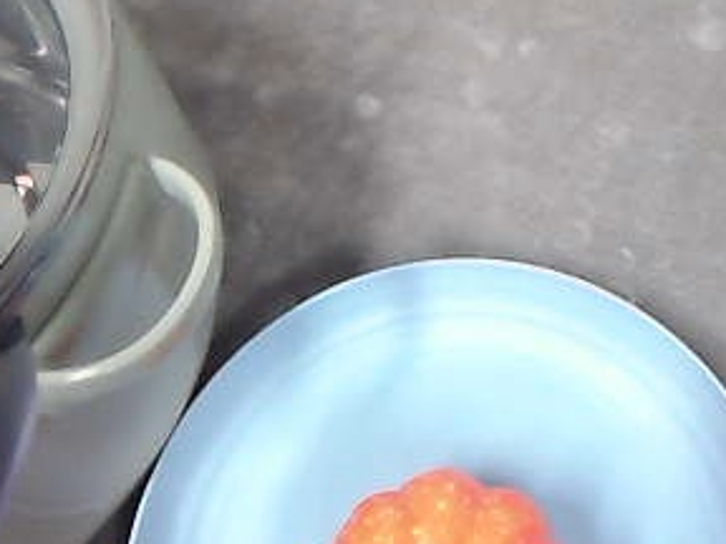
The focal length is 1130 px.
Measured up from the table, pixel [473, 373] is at 0 mm.
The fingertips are 250 mm off the table.
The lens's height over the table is 374 mm.
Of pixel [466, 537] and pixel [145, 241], pixel [145, 241] is higher.
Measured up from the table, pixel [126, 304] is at 103 mm.
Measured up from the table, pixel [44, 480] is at 76 mm.
